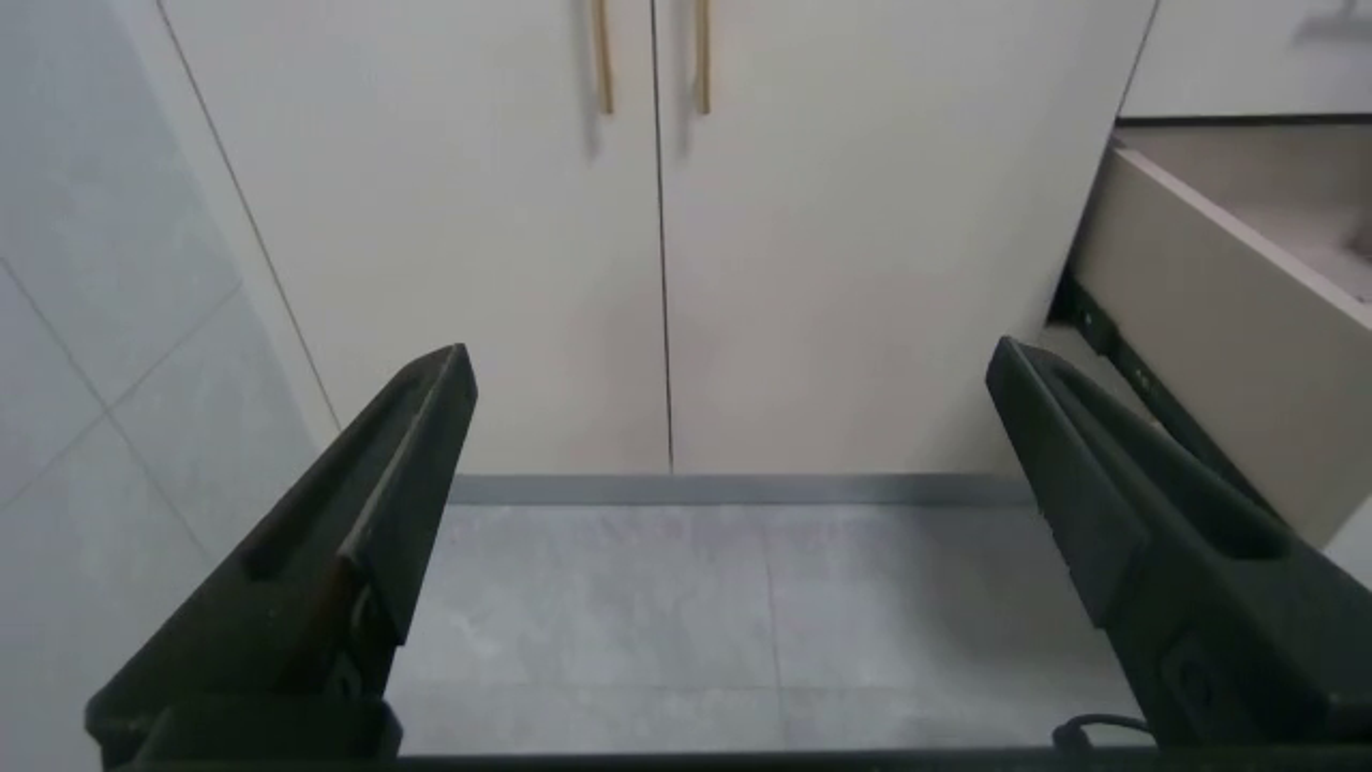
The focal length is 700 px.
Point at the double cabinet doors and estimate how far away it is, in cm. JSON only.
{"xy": [858, 236], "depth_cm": 68.9}
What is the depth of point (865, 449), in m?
0.883
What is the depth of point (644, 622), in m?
0.859
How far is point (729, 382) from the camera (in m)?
0.811
